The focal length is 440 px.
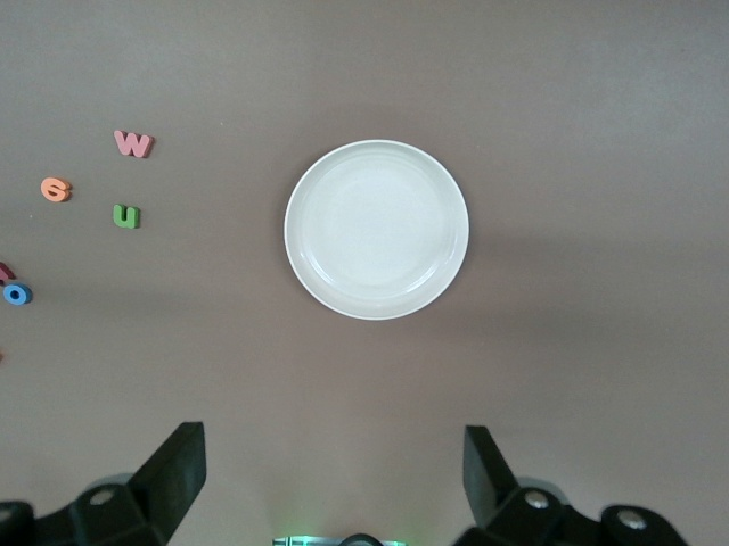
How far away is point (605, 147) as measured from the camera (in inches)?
18.62

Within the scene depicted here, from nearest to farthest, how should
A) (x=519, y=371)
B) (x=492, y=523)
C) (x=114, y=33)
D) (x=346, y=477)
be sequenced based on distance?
(x=492, y=523) → (x=114, y=33) → (x=519, y=371) → (x=346, y=477)

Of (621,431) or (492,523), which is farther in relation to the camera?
(621,431)

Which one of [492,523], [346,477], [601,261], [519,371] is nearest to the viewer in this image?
[492,523]

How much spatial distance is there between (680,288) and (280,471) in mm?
553

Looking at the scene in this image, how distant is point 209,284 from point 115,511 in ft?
1.423

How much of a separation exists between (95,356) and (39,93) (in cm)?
30.1

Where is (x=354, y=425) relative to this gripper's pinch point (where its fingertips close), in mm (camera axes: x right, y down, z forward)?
(-5, 136, 406)

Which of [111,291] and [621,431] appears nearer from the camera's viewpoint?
[111,291]

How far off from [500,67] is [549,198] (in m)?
0.149

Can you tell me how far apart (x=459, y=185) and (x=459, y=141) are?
47mm

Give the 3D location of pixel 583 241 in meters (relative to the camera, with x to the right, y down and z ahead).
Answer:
(0.248, -0.038, 0.502)

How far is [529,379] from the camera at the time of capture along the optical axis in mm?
551

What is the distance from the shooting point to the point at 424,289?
505 millimetres

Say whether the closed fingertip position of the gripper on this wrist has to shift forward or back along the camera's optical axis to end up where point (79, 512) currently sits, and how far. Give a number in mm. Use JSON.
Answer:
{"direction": "back", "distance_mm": 63}

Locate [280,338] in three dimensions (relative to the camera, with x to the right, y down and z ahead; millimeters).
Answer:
(-105, 77, 535)

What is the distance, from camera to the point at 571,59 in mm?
447

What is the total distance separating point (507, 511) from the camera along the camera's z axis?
0.333ft

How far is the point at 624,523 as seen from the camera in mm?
94

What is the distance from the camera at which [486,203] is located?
0.490 metres

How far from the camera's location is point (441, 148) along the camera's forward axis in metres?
0.473

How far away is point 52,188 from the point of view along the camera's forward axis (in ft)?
1.543

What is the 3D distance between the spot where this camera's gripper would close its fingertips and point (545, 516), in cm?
8.3

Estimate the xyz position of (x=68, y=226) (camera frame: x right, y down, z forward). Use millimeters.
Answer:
(-335, -54, 490)

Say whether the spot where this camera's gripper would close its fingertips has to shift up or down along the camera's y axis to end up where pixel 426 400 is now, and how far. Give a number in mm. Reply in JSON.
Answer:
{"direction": "down", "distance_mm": 101}

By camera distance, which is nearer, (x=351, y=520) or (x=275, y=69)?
(x=275, y=69)

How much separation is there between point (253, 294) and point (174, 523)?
1.317ft
